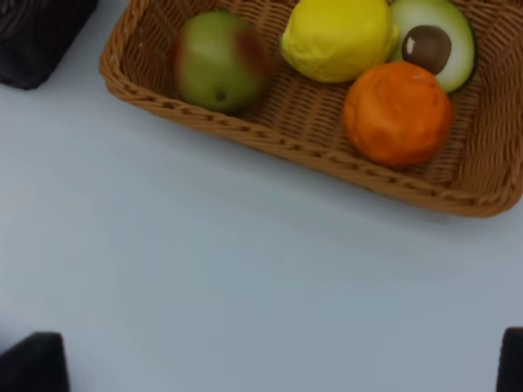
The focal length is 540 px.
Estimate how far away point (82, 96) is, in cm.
43.6
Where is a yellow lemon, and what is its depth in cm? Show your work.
Location: (334, 40)
Edge pixels: (280, 41), (396, 41)
Size in the image = 396 − 280 = 116 px
Physical size ≈ 8.4 cm
Depth = focal length × physical size ÷ size in the image = 540 × 8.4 ÷ 116 = 39.1 cm
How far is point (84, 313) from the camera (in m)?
0.371
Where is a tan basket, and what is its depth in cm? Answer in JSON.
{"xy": [478, 176], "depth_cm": 37.9}
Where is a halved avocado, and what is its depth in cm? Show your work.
Location: (435, 40)
Edge pixels: (396, 44), (476, 47)
Size in the image = √((476 − 396)² + (47 − 44)²) = 80 px
Physical size ≈ 5.5 cm
Depth = focal length × physical size ÷ size in the image = 540 × 5.5 ÷ 80 = 37.1 cm
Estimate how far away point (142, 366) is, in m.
0.359
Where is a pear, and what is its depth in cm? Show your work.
Location: (219, 56)
Edge pixels: (175, 42), (265, 83)
Size in the image = √((265 − 175)² + (83 − 42)²) = 99 px
Physical size ≈ 6.7 cm
Depth = focal length × physical size ÷ size in the image = 540 × 6.7 ÷ 99 = 36.5 cm
